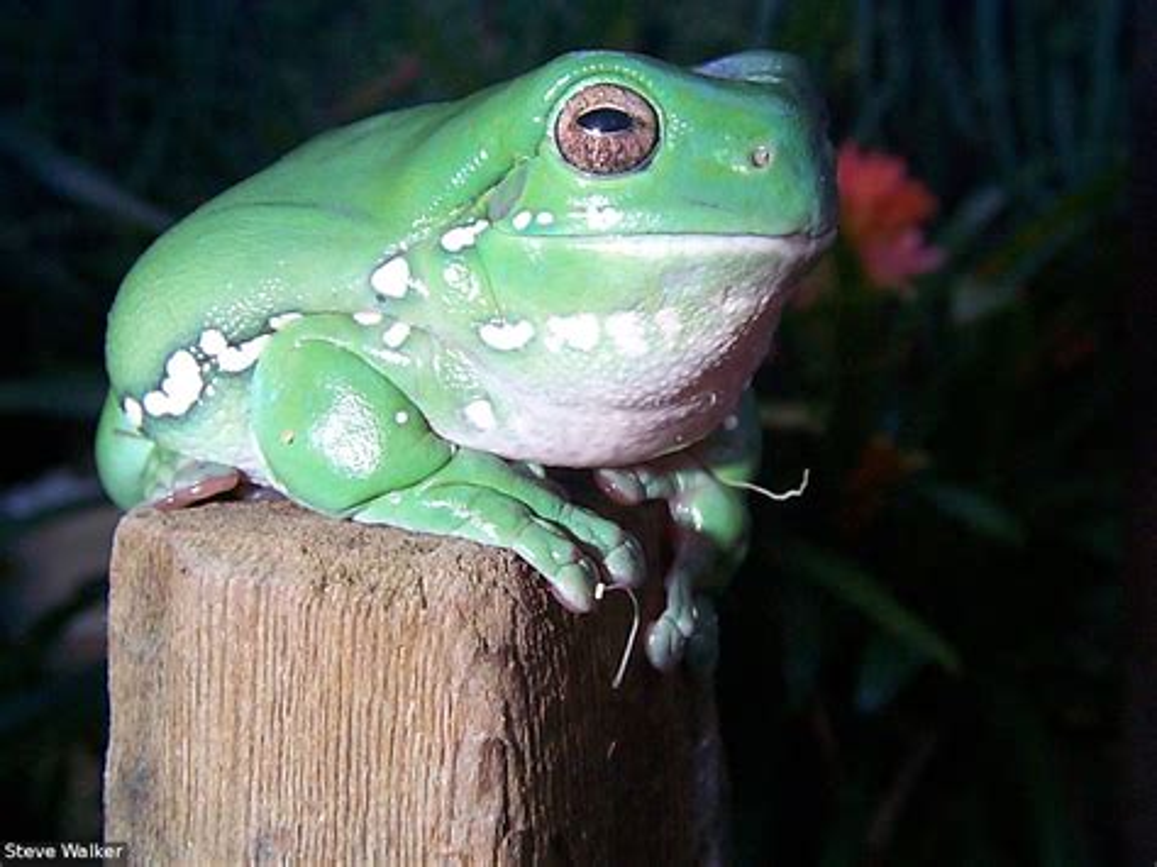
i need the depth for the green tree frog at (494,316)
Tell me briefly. In this image, the depth of the green tree frog at (494,316) is roughly 22.6 centimetres.
